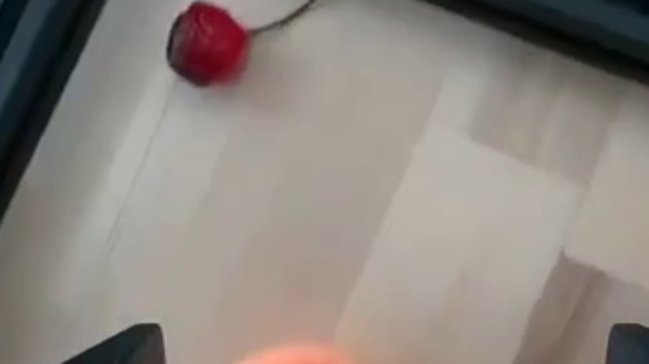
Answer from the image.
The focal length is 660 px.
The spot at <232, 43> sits 171 mm from the camera.
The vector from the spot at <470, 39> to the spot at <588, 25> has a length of 31 mm.
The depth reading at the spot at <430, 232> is 169 mm.
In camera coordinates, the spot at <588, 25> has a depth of 155 mm.
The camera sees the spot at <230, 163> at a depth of 179 mm.
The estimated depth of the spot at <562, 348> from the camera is 159 mm.
